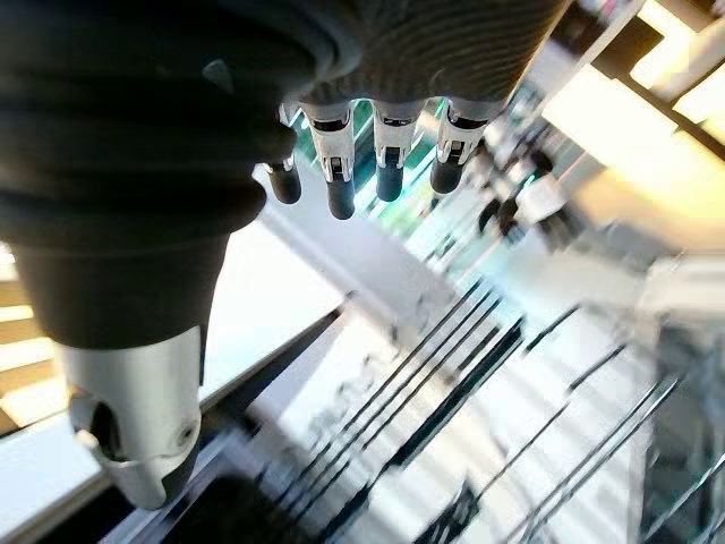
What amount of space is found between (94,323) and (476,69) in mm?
90

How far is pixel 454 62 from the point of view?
0.244ft

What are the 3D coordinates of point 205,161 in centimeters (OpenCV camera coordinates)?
(-2.1, -1.9, 5.2)

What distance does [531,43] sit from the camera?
73 mm

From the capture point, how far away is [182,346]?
7.3cm

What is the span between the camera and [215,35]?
0.148 feet

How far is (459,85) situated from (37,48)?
0.257 ft

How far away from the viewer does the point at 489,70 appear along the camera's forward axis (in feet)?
0.257

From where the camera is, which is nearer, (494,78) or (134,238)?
(134,238)

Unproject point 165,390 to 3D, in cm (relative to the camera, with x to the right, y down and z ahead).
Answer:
(-3.8, 2.1, 7.5)

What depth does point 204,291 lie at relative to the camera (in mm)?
69

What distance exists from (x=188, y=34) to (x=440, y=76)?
2.15 inches

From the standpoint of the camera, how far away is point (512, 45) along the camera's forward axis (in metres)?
0.071

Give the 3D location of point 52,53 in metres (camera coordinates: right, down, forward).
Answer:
(-0.033, -0.026, 0.039)

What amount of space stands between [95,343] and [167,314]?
1.3 centimetres

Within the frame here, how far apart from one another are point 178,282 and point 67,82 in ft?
0.101

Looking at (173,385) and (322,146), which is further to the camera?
(322,146)

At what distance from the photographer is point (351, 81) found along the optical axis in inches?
3.18

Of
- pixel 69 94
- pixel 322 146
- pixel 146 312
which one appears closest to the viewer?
pixel 69 94

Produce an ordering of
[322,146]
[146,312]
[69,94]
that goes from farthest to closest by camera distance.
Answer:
[322,146] > [146,312] > [69,94]

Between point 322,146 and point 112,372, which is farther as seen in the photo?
point 322,146

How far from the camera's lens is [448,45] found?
0.070m
